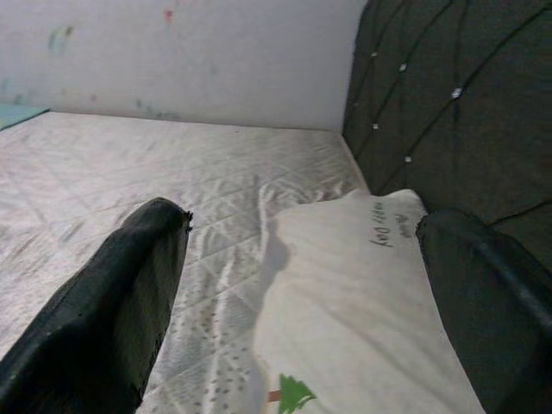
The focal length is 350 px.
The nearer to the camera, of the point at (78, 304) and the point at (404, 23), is the point at (78, 304).
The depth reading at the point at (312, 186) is 102.0 cm.
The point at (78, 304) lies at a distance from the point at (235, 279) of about 63.0 cm.
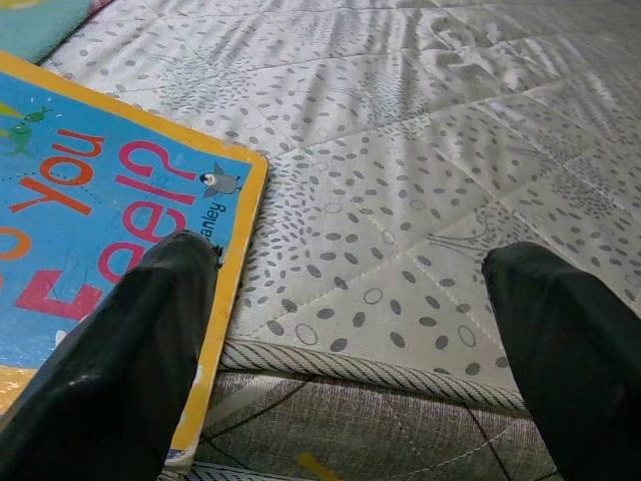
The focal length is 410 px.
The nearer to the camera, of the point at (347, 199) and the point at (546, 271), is the point at (546, 271).
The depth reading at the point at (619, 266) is 26.3 cm.
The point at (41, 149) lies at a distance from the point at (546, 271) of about 21.5 cm.
